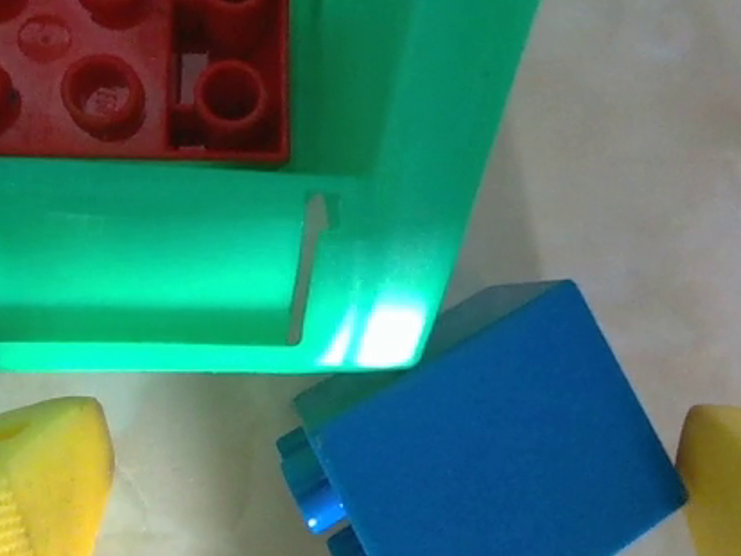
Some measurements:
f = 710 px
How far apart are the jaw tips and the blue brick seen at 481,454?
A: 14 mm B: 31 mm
A
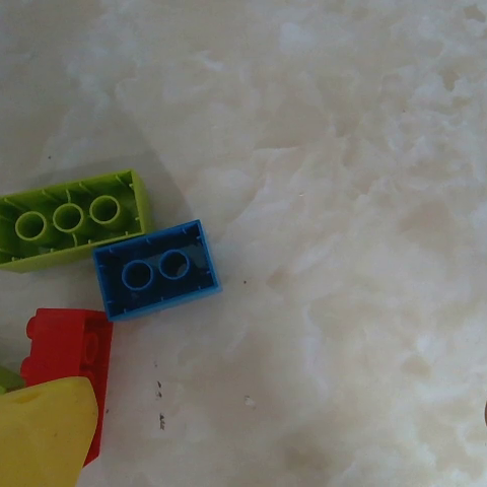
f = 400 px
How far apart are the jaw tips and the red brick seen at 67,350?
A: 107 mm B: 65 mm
A
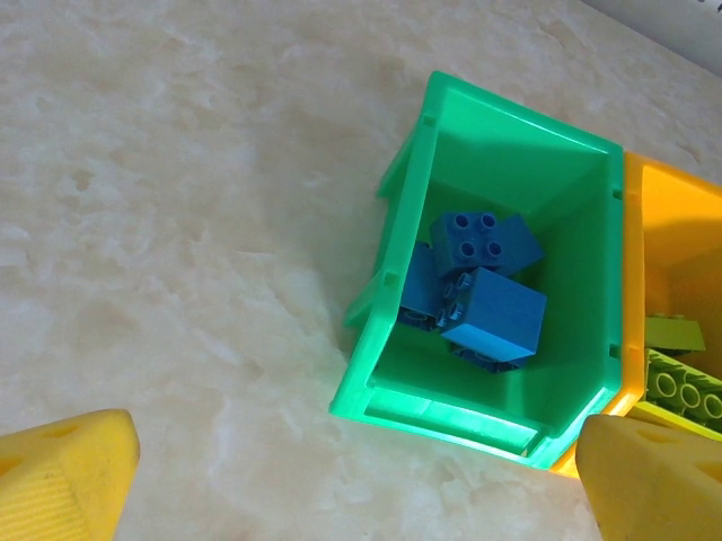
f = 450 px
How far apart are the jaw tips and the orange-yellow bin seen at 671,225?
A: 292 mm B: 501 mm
A
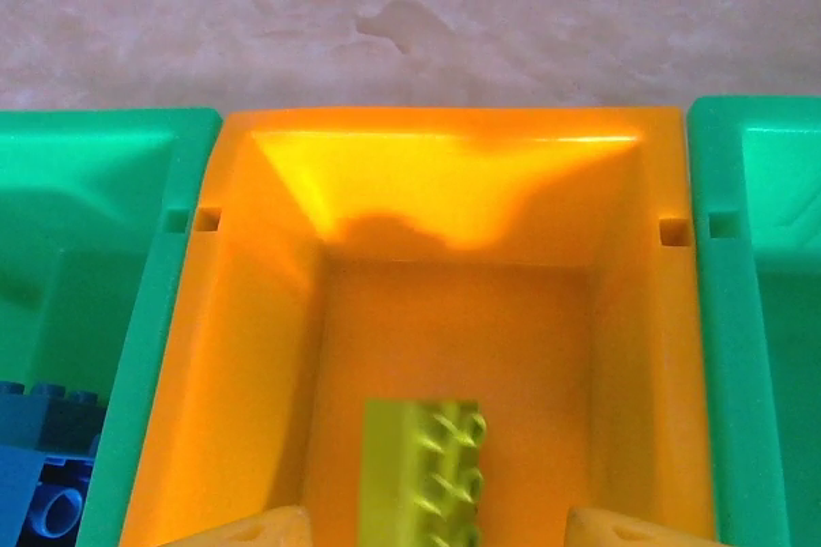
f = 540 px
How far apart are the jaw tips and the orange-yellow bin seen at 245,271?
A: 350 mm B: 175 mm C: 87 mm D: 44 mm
C
